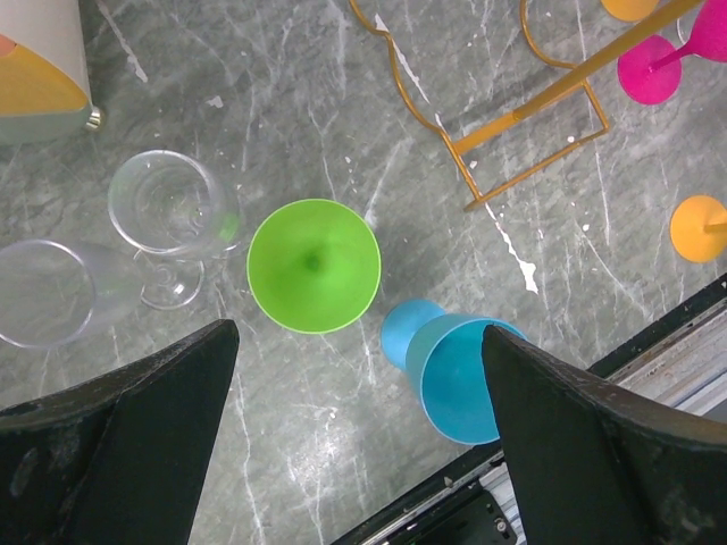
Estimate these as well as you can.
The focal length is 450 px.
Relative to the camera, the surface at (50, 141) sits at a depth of 403 millimetres.
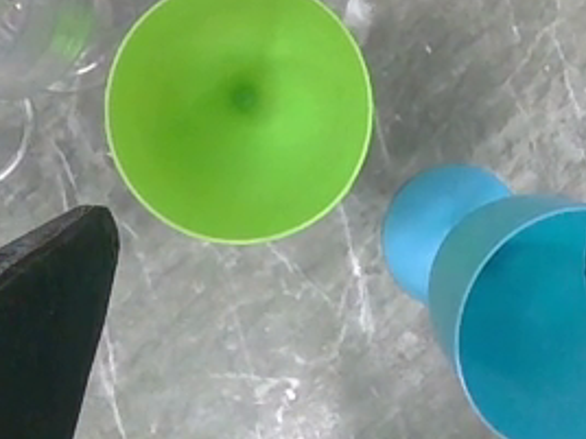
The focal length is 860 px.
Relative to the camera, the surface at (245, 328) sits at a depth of 448 millimetres.
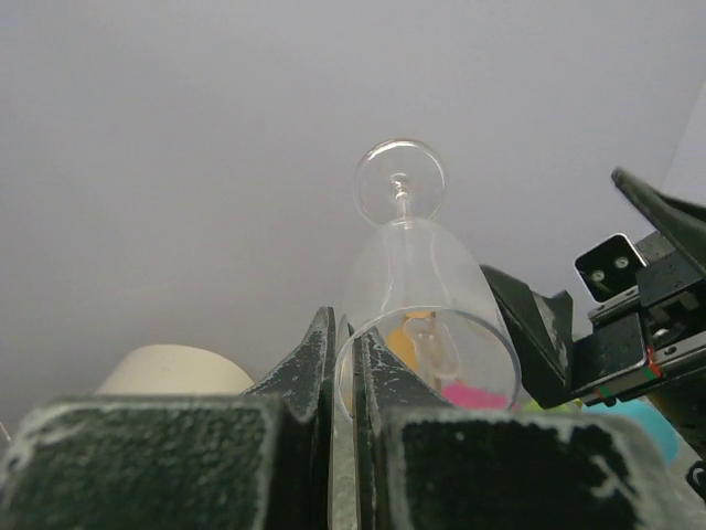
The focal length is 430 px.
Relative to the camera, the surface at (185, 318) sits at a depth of 651 millimetres.
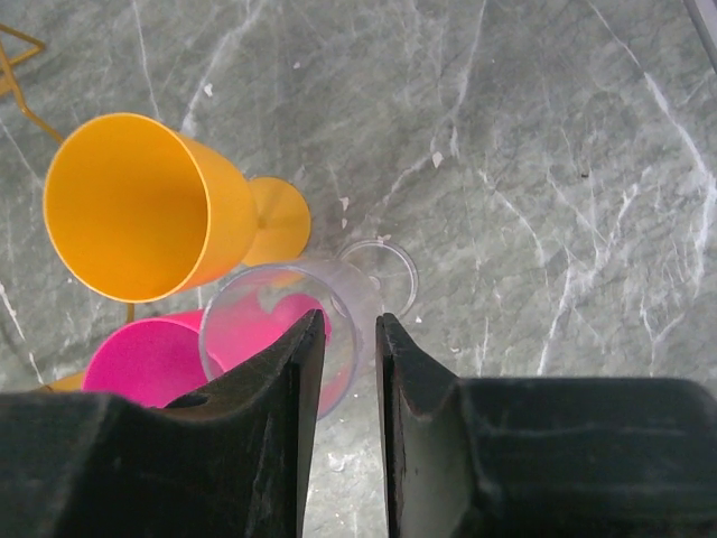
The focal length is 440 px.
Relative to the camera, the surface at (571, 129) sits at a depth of 317 millimetres.
